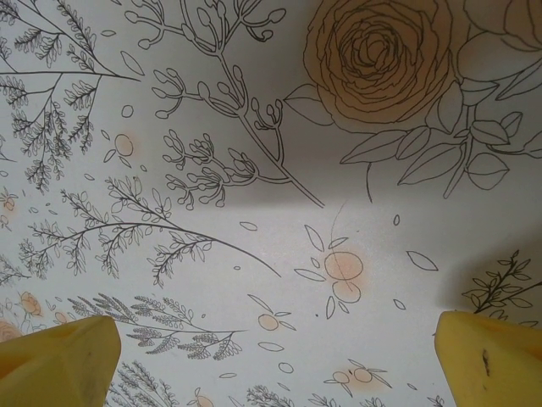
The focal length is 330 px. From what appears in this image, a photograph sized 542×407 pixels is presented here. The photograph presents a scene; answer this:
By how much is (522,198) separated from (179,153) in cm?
10.6

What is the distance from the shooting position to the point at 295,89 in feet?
0.31

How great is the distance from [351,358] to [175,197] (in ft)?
0.29

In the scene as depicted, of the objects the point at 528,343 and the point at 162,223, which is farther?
the point at 162,223

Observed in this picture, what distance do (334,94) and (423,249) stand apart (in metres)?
0.05

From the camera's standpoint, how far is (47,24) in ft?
0.40

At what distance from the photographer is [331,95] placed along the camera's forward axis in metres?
0.09

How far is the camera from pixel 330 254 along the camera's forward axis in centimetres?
11.0

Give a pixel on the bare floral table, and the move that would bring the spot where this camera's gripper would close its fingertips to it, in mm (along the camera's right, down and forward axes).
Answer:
(212,254), offset (-25, -15, 37)

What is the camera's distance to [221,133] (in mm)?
110

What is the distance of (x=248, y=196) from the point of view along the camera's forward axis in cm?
11.5

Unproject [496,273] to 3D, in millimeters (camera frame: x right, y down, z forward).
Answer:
(63, 20, 92)

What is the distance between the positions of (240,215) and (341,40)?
0.212 feet

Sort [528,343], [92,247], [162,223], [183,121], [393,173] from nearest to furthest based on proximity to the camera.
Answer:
1. [528,343]
2. [393,173]
3. [183,121]
4. [162,223]
5. [92,247]

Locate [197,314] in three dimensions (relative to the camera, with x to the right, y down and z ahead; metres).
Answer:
(-0.034, 0.049, 0.146)

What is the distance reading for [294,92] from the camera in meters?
0.10

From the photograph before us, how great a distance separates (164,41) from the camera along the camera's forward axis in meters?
0.11

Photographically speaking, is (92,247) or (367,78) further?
(92,247)
